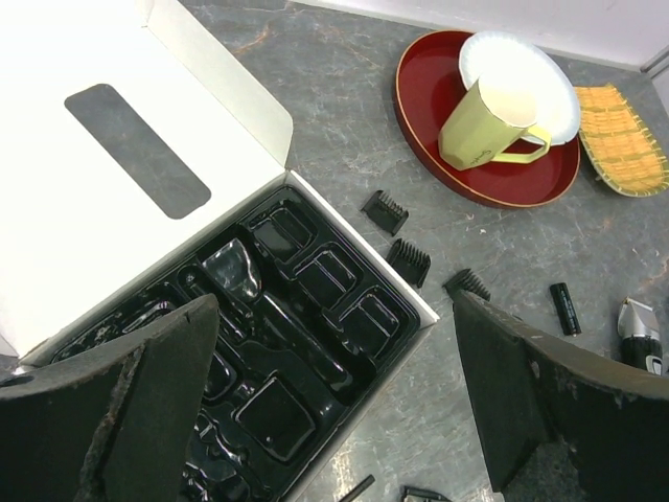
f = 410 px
**How should I move, left or right, to get my gripper in line with the black moulded plastic tray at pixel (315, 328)?**
left

**The black moulded plastic tray — how far ahead of the fingertips along the approach axis? A rough figure will do.**
11 centimetres

